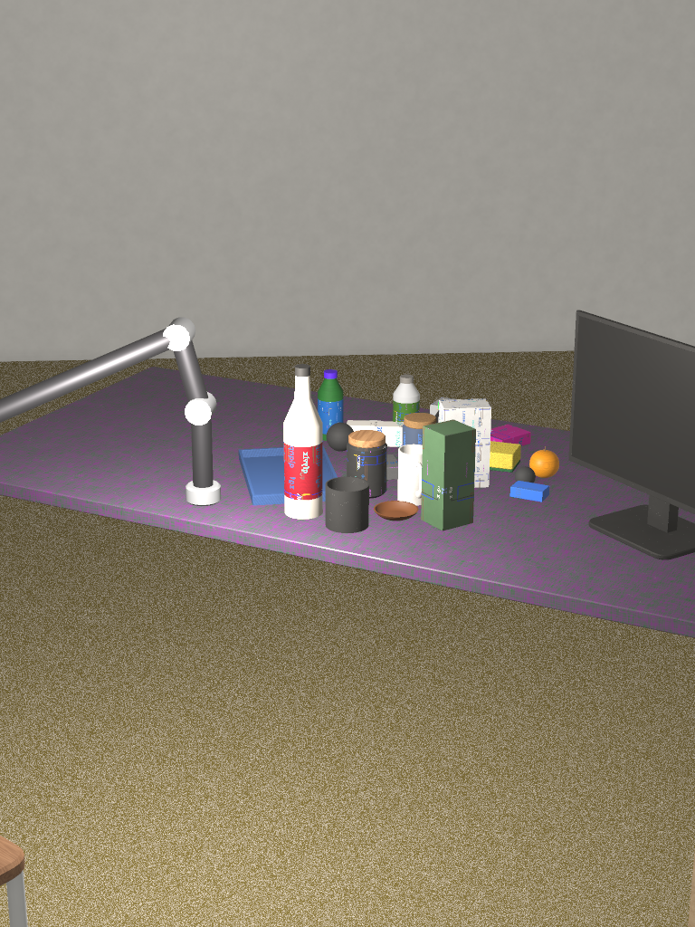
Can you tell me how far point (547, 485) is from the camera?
326.3 centimetres

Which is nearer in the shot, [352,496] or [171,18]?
[352,496]

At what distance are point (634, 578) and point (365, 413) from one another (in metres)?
1.065

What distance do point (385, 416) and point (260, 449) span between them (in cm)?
40.1

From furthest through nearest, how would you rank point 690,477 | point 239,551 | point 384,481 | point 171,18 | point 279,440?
point 171,18, point 239,551, point 279,440, point 384,481, point 690,477

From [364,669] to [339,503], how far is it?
44.32 inches

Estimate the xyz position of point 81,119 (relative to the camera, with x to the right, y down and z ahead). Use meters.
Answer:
(-1.059, -1.373, 6.400)

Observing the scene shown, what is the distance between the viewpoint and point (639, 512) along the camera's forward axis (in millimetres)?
3156

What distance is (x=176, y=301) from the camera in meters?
6.681

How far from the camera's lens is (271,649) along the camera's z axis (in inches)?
165.29

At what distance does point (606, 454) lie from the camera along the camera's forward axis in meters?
3.148

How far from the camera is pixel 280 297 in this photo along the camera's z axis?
670.7cm

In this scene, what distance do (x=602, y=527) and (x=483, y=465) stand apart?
0.321 meters

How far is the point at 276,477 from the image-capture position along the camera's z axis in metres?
3.359

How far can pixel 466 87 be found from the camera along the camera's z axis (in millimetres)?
6469

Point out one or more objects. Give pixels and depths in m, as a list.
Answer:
- mug (347, 504): 3.060 m
- jar (368, 459): 3.218 m

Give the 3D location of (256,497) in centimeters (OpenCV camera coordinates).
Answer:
(-18.2, 6.8, 321.1)

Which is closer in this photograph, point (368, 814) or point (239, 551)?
point (368, 814)
